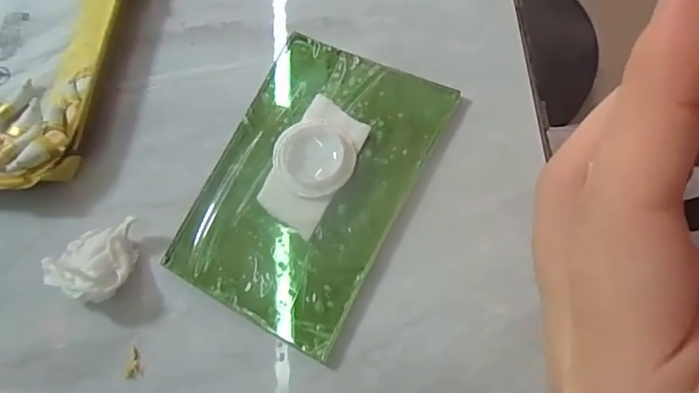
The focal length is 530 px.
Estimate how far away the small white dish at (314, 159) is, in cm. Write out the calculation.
Edges: (272, 159), (356, 159)
Physical size ≈ 2.9 cm
Size in the image = 356 − 272 = 84 px
Distance from the camera = focal length × physical size ÷ size in the image = 530 × 2.9 ÷ 84 = 18.3 cm
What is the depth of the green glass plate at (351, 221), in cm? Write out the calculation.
Edges: (376, 61), (245, 317)
Physical size ≈ 10.0 cm
Size in the image = √((376 − 245)² + (317 − 61)²) = 288 px
Distance from the camera = focal length × physical size ÷ size in the image = 530 × 10.0 ÷ 288 = 18.4 cm
